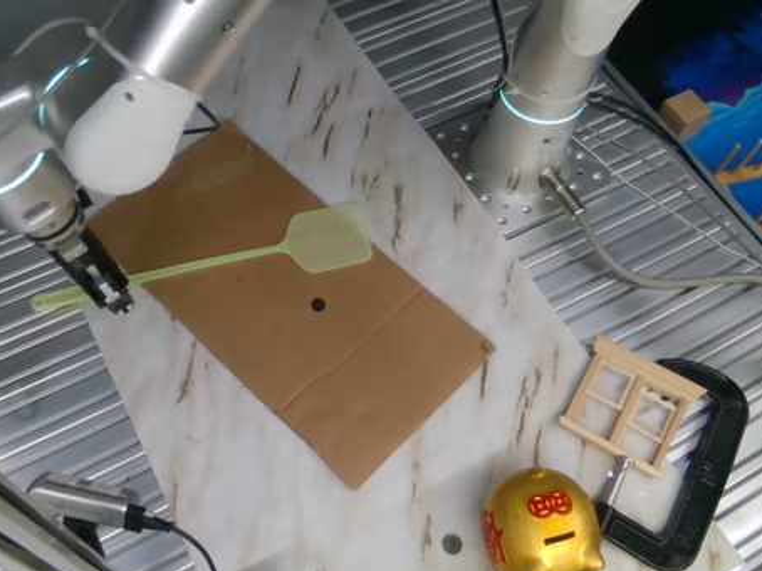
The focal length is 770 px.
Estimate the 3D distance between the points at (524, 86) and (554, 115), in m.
0.06
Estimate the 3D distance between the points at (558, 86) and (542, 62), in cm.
4.2
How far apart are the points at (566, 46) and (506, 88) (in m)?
0.13
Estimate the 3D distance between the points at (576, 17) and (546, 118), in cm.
18.6
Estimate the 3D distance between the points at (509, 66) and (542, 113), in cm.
7.9
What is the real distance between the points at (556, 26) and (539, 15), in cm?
3.1
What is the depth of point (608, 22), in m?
0.93
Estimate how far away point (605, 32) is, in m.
0.95
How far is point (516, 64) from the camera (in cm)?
103.0
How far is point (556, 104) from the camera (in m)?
1.05
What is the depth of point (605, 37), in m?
0.96
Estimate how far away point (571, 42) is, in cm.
94.7
